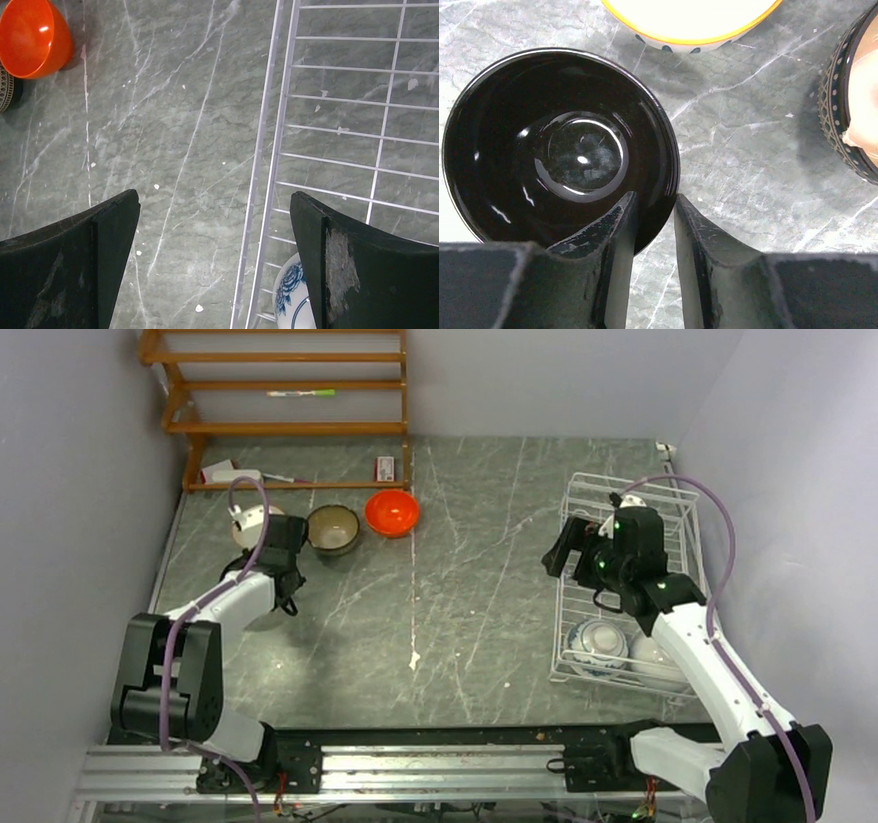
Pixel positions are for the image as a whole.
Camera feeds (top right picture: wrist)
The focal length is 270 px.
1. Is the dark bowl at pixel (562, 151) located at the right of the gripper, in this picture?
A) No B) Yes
A) No
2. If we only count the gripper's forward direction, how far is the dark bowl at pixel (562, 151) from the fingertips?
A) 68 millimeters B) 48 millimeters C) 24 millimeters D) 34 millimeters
D) 34 millimeters
